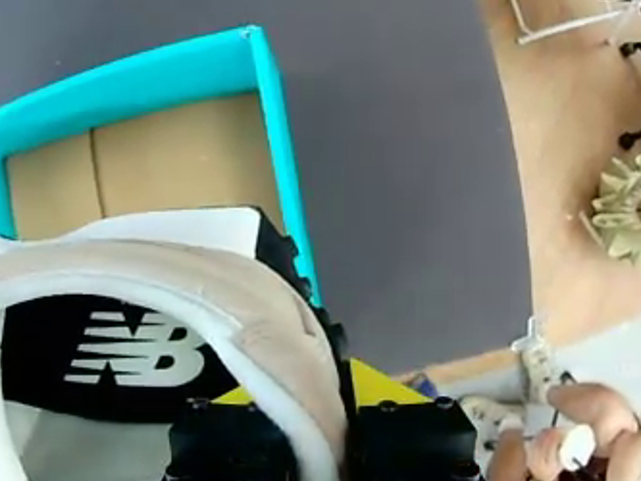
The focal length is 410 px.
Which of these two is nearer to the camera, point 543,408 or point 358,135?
point 358,135

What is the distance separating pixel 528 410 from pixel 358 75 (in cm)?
131.9

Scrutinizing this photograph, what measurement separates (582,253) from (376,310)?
1.14 metres

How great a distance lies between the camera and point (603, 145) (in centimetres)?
113.6

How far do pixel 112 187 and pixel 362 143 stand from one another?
27.2 centimetres

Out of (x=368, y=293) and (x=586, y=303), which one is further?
(x=586, y=303)

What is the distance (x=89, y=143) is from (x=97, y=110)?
75mm

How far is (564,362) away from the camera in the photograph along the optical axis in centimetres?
125.0

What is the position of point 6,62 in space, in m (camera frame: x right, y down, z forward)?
(-0.419, -0.224, 0.381)

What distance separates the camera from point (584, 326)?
4.043 feet

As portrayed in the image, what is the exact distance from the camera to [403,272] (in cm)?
41.7

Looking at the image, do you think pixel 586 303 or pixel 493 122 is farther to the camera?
pixel 586 303

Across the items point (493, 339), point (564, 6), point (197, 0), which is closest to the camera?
point (197, 0)

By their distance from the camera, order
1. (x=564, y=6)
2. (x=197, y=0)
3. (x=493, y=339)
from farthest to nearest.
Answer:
(x=564, y=6), (x=493, y=339), (x=197, y=0)

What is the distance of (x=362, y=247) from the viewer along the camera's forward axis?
41.3cm

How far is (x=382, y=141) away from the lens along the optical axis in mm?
398

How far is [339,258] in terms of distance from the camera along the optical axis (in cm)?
41.5

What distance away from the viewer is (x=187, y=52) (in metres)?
0.26

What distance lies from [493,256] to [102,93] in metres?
0.42

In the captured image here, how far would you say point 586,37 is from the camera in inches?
42.55

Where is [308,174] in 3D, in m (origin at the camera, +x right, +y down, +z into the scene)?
(-0.012, -0.066, 0.403)

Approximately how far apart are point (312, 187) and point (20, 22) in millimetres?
459

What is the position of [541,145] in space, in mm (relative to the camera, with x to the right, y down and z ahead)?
(713, -295, 1147)
